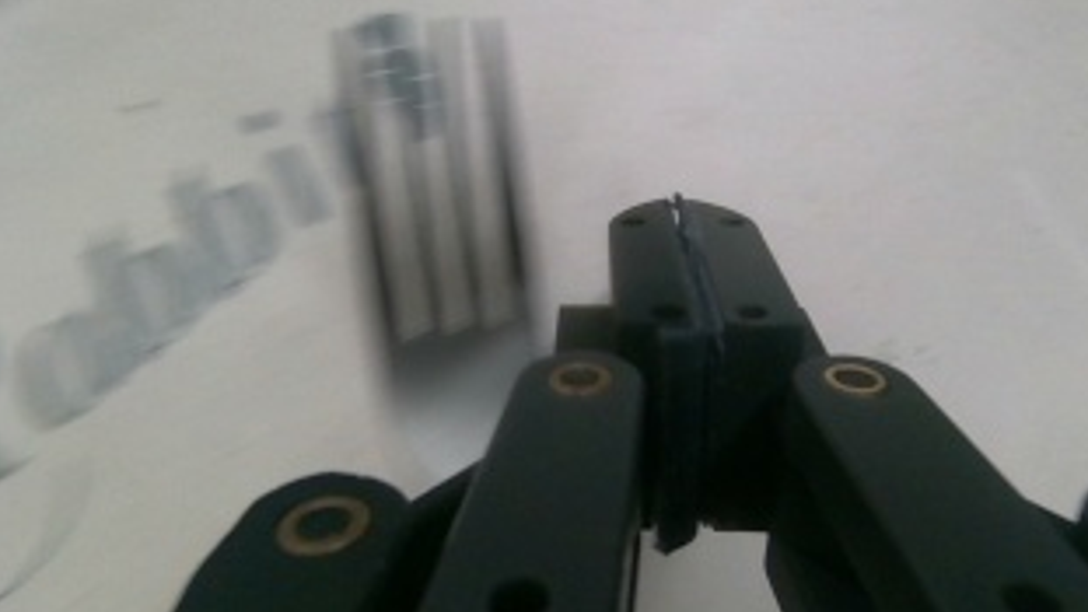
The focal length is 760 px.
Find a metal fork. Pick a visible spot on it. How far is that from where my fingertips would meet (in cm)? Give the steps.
Where the fingertips would meet: at (656, 306), depth ≈ 10.8 cm
Metal fork: at (435, 145), depth ≈ 11.2 cm
Forward = object depth - fingertip depth = 11.2 - 10.8 = 0.4 cm
Right of the fingertips ≈ -3.2 cm
Down from the fingertips ≈ -2.4 cm
Distance = sqrt(forward^2 + right^2 + down^2) = sqrt(0.4^2 + (-3.2)^2 + (-2.4)^2) = 4.0 cm
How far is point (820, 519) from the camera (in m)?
0.078
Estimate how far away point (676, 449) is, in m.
0.085
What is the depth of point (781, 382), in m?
0.085
